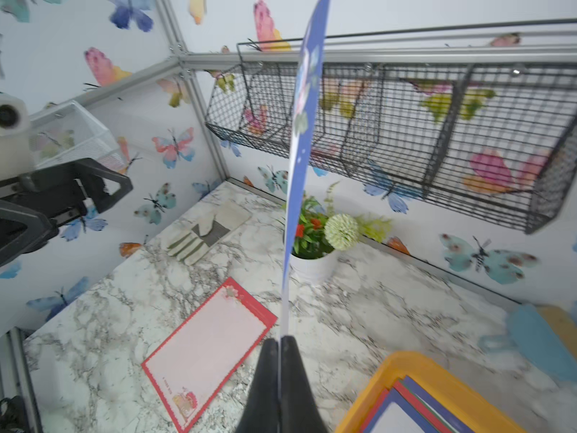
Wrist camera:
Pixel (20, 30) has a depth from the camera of 45.2 centimetres.
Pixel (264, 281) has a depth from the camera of 59.1 centimetres.
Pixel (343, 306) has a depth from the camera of 52.6 centimetres.
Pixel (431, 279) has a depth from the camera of 54.5 centimetres.
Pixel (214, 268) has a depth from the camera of 63.5 centimetres.
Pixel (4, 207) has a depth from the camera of 17.7 centimetres.
